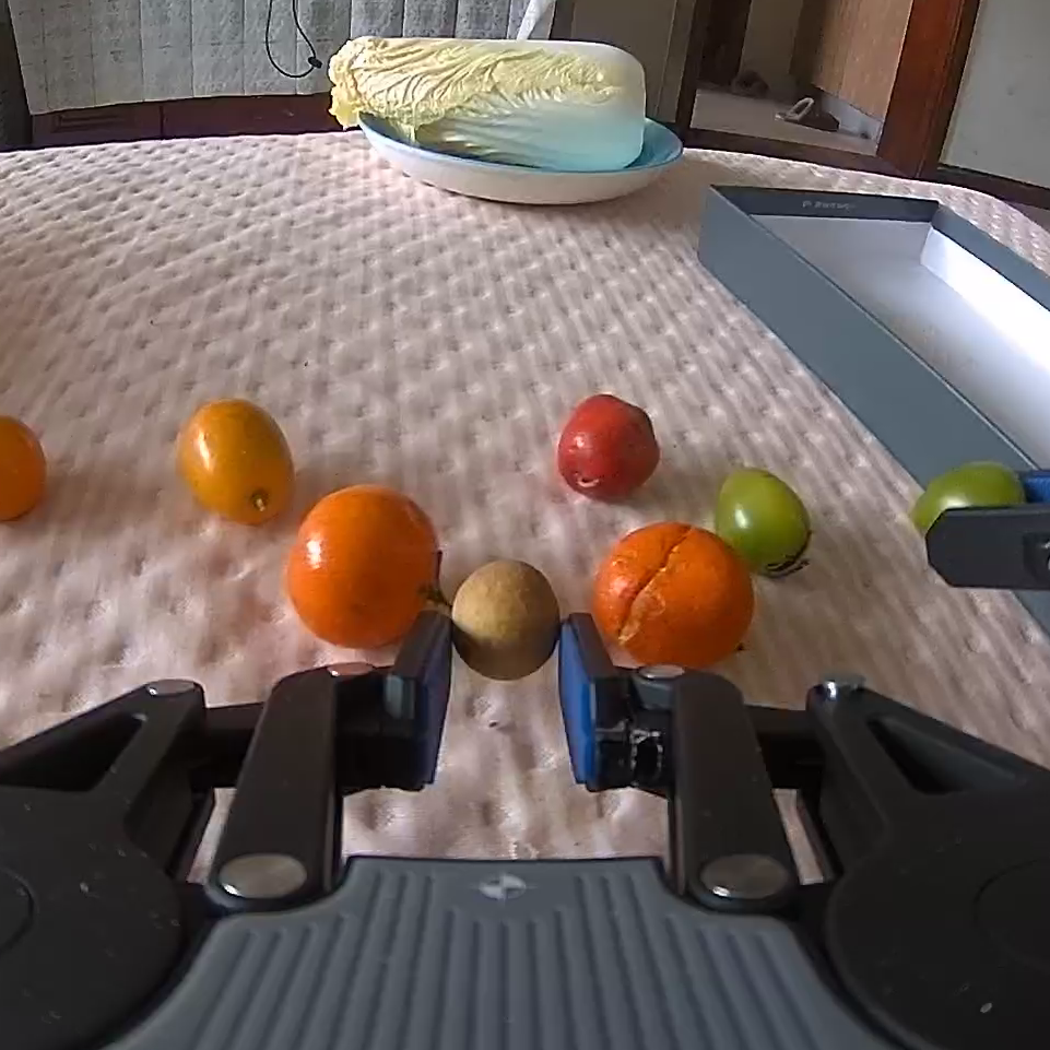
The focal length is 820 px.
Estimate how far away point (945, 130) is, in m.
2.386
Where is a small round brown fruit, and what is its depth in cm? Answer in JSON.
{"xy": [505, 608], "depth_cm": 15.2}
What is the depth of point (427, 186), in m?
0.467
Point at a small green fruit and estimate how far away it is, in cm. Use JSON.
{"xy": [759, 514], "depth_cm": 22.6}
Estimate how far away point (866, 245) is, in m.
0.440
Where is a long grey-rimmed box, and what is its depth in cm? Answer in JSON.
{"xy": [959, 356], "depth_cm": 36.5}
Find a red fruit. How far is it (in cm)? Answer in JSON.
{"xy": [608, 450], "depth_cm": 24.2}
